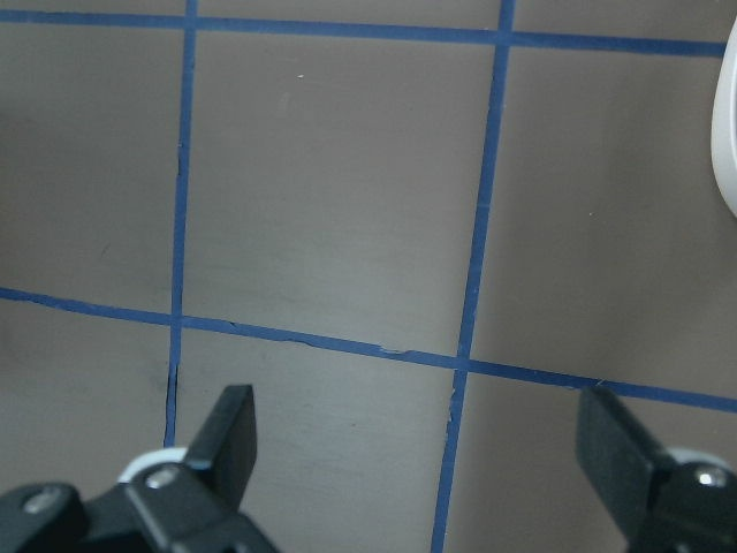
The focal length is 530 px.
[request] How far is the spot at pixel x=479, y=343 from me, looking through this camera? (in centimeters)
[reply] 39.3
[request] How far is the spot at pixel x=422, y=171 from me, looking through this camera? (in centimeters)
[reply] 38.6
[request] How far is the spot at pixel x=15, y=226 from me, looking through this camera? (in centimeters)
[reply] 45.7
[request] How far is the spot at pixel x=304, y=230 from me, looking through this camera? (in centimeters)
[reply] 40.7
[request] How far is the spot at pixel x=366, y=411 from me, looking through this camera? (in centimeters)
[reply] 41.8
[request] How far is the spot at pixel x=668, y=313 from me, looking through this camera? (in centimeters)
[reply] 37.2
